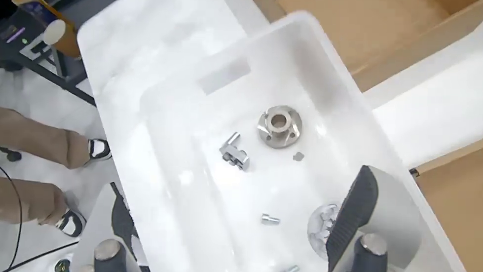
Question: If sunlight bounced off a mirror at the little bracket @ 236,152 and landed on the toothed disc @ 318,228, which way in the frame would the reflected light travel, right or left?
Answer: right

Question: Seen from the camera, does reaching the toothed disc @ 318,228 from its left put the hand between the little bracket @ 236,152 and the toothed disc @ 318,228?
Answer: yes

